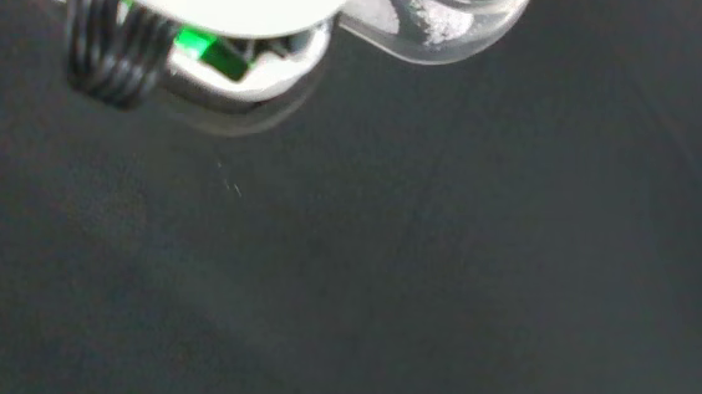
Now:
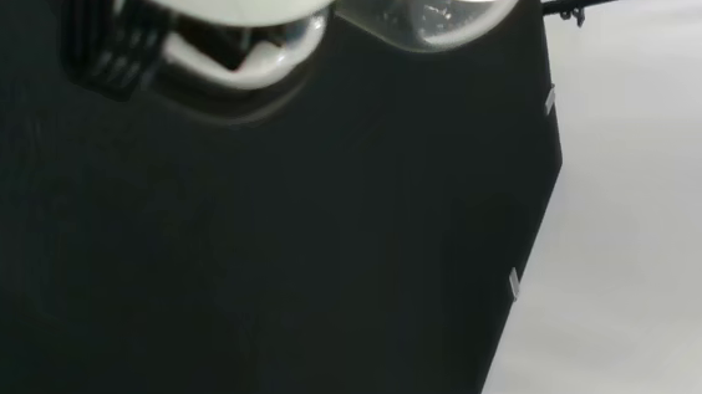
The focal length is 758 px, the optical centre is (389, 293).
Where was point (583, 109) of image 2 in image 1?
out of view
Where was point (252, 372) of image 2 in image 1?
[496, 385]
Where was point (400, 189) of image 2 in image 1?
[609, 164]
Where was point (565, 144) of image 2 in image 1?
out of view
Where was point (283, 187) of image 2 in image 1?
[481, 190]
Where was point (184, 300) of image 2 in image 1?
[410, 323]
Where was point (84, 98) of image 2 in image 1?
[270, 151]
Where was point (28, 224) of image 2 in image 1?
[247, 279]
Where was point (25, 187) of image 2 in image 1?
[237, 245]
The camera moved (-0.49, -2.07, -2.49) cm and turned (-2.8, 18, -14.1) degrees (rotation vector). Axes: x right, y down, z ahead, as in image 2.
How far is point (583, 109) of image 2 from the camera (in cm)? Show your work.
Same point in image 1: out of view, so can't triangulate
Estimated depth ≈ 115.5 cm
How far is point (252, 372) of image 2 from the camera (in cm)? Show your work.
Same point in image 1: (496, 385)
Lens distortion: small
Corrected for the turn = (496, 385) rotated by (2.8, -18, 14.1) degrees = (237, 342)
Parallax in y = 342 - 372 = -30 px
Pixels from centre = 342 - 293 = 49 px
Depth = (focal length · move down - pixels from centre · move ahead) / parallax = (758 · (-2.07) - 49 · (-2.49)) / (-30) = (-1569.06 - (-122.01)) / (-30) = -1447.05 / (-30) = 48.2 cm
